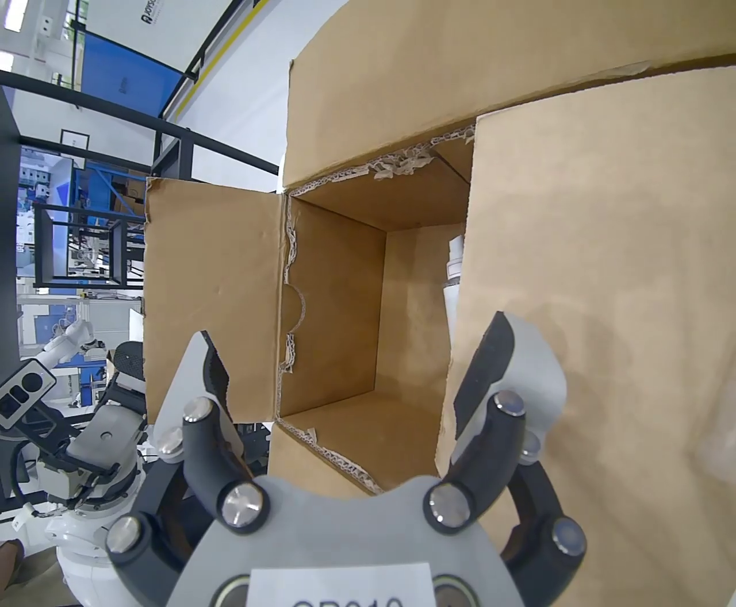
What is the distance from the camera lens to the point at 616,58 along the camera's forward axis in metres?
0.10

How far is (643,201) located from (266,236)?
277 mm

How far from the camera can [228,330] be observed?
0.27m

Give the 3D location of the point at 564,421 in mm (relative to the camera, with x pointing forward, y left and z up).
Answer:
(111, -84, -54)

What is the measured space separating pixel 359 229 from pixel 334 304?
0.10 metres

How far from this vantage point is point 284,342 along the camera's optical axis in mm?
299

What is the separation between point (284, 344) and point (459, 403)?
0.25 m

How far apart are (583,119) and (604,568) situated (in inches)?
7.20

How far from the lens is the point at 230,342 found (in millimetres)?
274

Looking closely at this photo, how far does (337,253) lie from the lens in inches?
12.90

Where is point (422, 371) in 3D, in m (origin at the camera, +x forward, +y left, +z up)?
(0.332, -0.072, -0.095)

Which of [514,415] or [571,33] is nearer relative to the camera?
[514,415]

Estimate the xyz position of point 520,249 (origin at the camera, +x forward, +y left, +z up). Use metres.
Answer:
(0.124, -0.071, 0.019)

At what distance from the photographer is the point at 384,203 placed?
27.3 centimetres

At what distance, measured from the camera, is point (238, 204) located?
0.27 m

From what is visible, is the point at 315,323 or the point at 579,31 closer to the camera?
the point at 579,31

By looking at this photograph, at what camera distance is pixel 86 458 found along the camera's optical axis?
207mm

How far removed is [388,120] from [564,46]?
9.8 centimetres

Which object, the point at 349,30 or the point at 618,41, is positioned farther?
the point at 349,30

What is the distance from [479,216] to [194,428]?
141 millimetres

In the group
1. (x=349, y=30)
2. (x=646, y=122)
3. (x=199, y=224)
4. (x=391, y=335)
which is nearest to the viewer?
(x=646, y=122)

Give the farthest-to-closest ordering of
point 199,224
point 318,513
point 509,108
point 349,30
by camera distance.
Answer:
point 199,224
point 349,30
point 509,108
point 318,513

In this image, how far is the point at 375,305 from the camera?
0.37 m
